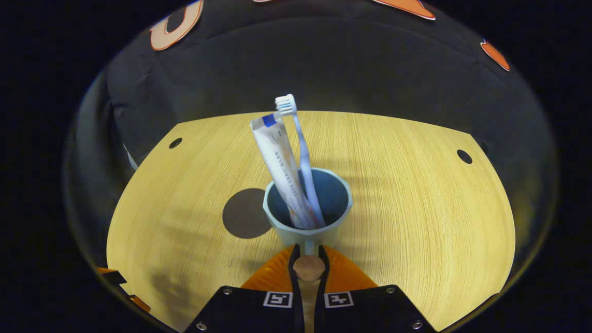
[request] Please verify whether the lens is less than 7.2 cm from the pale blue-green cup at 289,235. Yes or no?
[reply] no
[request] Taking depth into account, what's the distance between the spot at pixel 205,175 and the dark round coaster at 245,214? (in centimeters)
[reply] ~16.0 cm
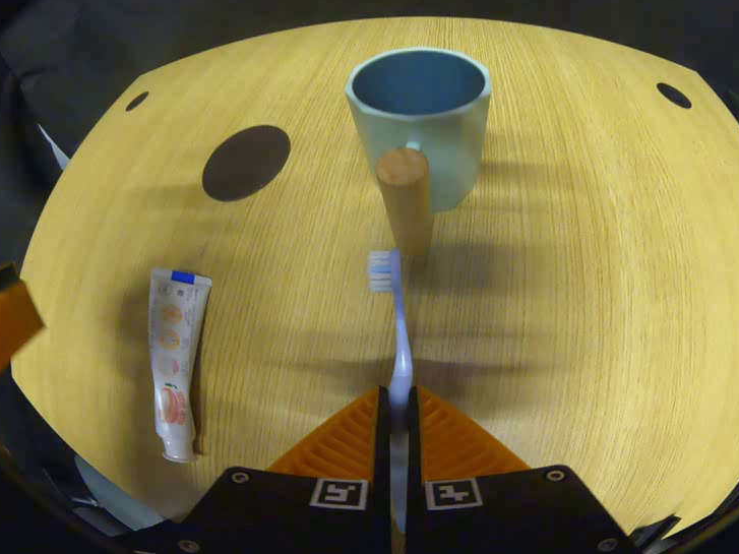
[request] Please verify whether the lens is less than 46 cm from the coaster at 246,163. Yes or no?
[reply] yes
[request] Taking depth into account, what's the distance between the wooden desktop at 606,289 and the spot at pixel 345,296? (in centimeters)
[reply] ~17.8 cm
